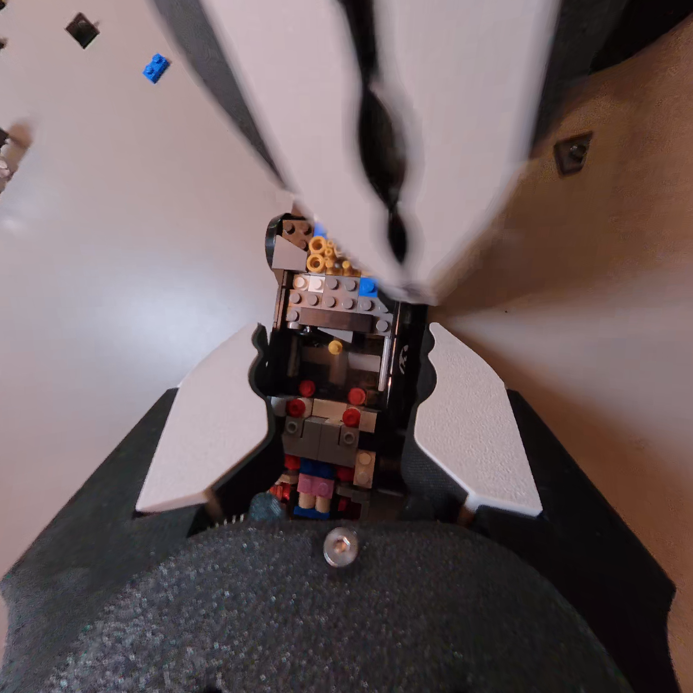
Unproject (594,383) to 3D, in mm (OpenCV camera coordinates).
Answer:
(111, 17, 130)

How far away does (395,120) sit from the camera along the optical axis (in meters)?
0.064

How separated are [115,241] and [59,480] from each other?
0.150 m

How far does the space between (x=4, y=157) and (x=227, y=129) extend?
170 millimetres

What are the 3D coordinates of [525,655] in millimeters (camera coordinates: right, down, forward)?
(24, 41, 39)

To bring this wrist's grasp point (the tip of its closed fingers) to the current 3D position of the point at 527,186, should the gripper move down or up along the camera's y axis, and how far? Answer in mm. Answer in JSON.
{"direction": "up", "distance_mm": 68}

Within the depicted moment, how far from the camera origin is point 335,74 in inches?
2.36

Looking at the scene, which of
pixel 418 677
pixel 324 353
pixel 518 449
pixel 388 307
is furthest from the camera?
pixel 324 353

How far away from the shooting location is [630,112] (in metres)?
0.134

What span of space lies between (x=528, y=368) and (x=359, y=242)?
0.102m

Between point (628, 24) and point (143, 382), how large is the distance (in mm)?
294

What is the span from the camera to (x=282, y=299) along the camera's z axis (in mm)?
132

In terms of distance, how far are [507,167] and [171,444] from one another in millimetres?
100

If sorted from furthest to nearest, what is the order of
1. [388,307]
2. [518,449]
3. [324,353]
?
1. [324,353]
2. [388,307]
3. [518,449]

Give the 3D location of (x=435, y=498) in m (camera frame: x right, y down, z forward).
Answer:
(0.021, 0.036, 0.068)

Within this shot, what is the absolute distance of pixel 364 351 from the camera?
14.0 cm

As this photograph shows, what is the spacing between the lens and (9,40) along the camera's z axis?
0.210m

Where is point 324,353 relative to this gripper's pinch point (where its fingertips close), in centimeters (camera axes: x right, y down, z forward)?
(-1.0, 1.3, 0.0)

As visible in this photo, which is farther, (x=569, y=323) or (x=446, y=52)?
(x=569, y=323)

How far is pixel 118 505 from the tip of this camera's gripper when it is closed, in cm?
10.5

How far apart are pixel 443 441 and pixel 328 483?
7.0cm

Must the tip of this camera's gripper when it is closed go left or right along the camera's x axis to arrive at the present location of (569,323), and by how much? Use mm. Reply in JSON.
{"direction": "right", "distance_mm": 103}

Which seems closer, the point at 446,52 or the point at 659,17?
the point at 446,52

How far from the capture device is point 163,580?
4.5cm

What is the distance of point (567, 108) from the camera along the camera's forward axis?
0.458ft

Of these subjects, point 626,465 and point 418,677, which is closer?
point 418,677

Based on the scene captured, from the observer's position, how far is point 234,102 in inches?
2.71
